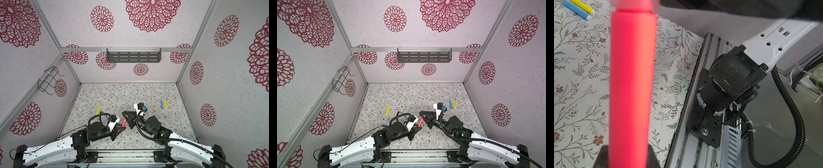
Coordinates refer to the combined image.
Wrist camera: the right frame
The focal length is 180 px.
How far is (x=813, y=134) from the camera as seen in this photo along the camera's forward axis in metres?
0.604

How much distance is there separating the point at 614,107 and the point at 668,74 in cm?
41.9

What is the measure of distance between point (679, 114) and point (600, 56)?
226mm

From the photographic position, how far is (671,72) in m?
0.490

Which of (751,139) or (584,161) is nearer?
(584,161)

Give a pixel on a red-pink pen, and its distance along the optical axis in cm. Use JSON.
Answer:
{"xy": [630, 88], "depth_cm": 5.8}

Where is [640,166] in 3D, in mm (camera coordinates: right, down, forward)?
(-19, 30, 73)

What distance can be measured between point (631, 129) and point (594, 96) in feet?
1.061

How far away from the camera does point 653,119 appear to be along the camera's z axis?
38.3 cm

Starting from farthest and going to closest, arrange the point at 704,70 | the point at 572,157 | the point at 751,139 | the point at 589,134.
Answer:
the point at 704,70, the point at 751,139, the point at 589,134, the point at 572,157

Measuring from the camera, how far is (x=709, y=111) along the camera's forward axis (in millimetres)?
452

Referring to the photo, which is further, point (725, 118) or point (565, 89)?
point (725, 118)

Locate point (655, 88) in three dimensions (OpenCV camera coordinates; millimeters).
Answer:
(-80, 11, 432)

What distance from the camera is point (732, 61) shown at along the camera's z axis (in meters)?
0.376

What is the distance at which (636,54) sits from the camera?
0.055 meters

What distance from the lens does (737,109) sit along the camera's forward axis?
1.692 ft

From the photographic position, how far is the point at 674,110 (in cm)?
42.4

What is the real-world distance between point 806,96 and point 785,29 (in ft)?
1.305
